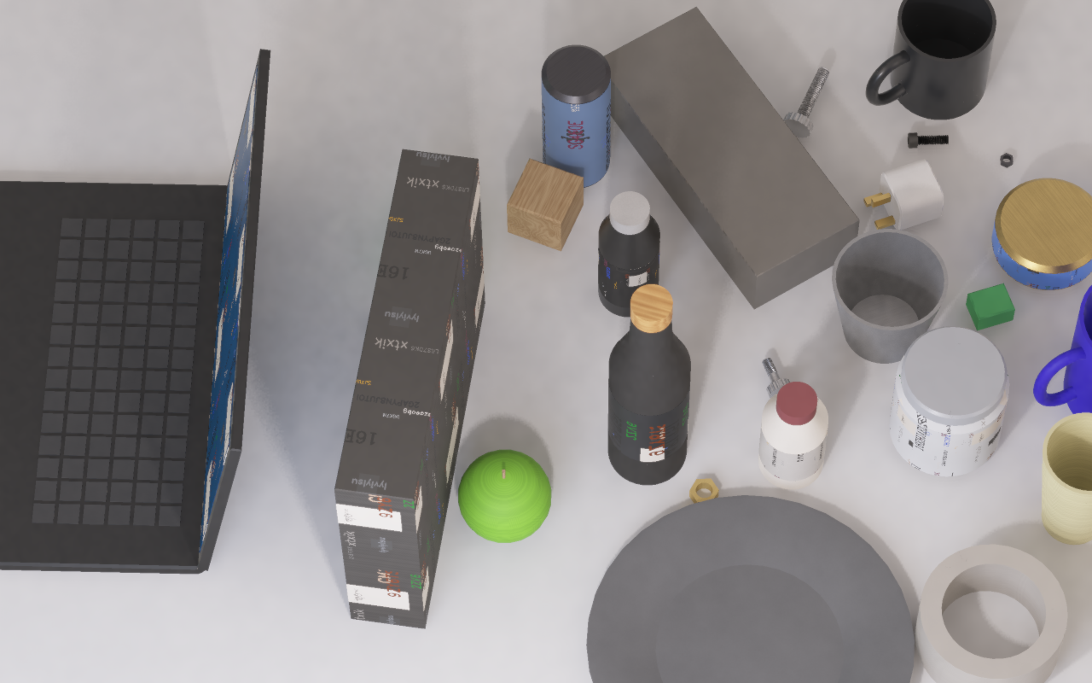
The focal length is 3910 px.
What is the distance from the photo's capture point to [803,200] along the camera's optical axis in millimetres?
3004

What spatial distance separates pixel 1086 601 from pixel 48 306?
0.823 metres

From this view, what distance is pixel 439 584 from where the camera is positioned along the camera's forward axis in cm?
291.1

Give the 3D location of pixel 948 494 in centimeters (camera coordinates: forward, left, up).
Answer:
(294.2, -30.3, -11.5)

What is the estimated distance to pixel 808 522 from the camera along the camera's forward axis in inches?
114.78

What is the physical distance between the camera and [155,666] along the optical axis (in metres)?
2.882

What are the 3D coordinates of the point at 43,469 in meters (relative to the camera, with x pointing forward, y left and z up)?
(2.945, 0.379, -0.097)

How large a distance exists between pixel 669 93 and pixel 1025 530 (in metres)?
0.443

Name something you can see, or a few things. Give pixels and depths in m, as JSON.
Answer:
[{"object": "charger", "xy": [908, 195], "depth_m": 3.022}, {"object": "bottle", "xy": [627, 252], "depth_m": 2.934}]

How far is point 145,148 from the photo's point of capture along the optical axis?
10.147 feet

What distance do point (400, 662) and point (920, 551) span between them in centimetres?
39.8

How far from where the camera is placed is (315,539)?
2.929 metres

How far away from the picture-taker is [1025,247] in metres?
3.003

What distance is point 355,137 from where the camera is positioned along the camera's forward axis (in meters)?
3.096

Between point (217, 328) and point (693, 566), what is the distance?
1.335 ft
